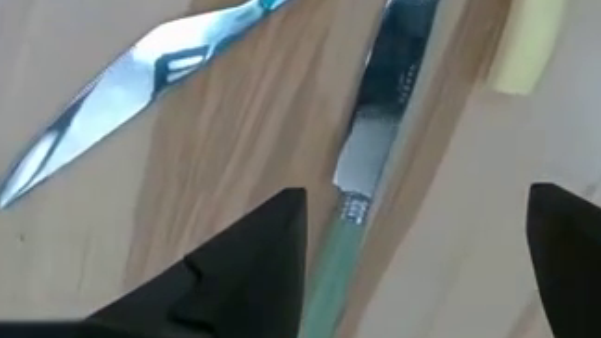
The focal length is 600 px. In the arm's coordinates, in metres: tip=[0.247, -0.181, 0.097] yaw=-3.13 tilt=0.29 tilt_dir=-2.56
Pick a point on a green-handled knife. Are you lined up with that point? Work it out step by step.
Green-handled knife: at (377, 123)
Going straight down, the gripper lands at: (322, 103)
Gap right in the picture ≈ 0.021 m
Gap up in the picture ≈ -0.009 m
Picture right, in the arm's axes = (cos(yaw), sin(yaw)) = (cos(-3.13), sin(-3.13)) = (-1.000, -0.012)
Picture up, in the arm's axes = (-sin(yaw), cos(yaw)) = (0.012, -1.000)
Move = gap right × picture right + gap up × picture up = 0.021 × (-1.000, -0.012) + (-0.009) × (0.012, -1.000) = (-0.021, 0.009) m
Goal = tip + move = (0.247, -0.181) + (-0.021, 0.009) = (0.226, -0.172) m
Distance to move = √((-0.021)² + 0.009²) = 0.023 m
Lined up (within 0.02 m)? 0.023 ≥ 0.02, so no
